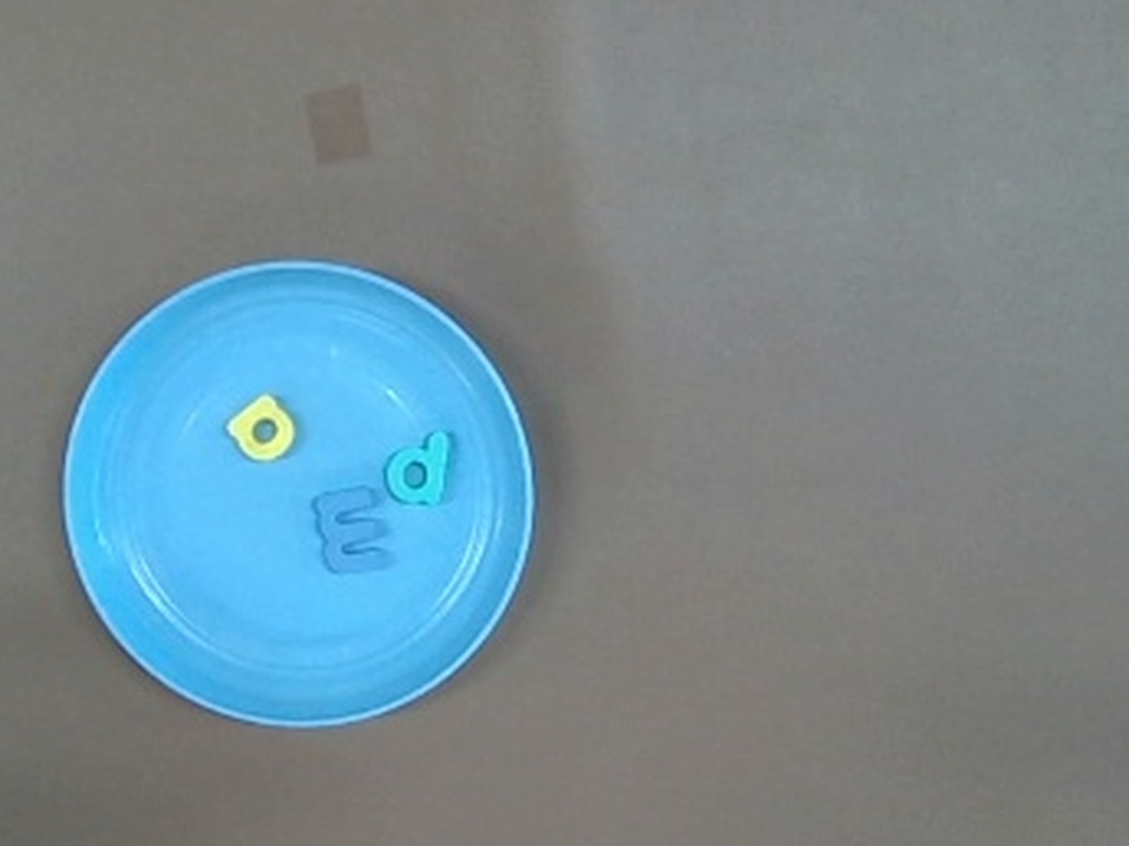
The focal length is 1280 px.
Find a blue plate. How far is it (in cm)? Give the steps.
Location: (293, 460)
Edge pixels: (67, 495), (533, 495)
Size in pixels = 533 - 67 = 466 px
Actual size ~ 19.6 cm
Depth = focal length * actual size / size in pixels = 1280 * 19.6 / 466 = 53.8 cm
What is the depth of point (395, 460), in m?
0.55
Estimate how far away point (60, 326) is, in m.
0.55
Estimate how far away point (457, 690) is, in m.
0.57
